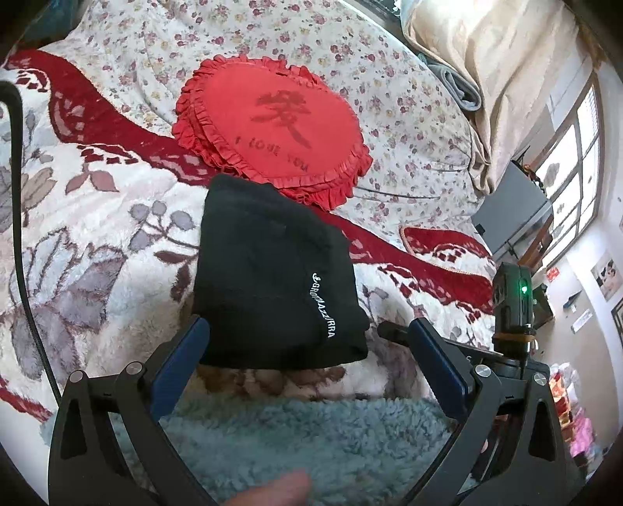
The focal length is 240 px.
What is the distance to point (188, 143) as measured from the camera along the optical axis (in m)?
0.331

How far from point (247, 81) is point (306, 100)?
12.4 centimetres

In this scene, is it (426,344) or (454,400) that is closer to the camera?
(454,400)

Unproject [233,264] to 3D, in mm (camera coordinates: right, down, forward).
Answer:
(-58, 8, 180)

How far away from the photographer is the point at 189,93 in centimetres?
35.5

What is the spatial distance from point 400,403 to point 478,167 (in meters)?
1.002

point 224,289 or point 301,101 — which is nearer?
point 224,289

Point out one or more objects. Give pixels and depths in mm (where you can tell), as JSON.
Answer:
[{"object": "blanket", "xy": [97, 234]}, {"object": "folded black pants", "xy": [273, 280], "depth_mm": 193}]

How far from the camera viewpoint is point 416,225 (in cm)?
75.2

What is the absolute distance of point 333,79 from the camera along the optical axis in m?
0.499

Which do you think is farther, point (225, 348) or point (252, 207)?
point (252, 207)

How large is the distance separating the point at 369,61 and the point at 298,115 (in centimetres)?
34.9

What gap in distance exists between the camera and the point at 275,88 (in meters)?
0.373

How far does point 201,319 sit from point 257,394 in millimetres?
116

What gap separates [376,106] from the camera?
575 millimetres

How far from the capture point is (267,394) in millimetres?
180

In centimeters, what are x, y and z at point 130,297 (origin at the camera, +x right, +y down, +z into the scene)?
(-14.2, 3.4, 15.2)

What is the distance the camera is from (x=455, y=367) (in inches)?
2.70
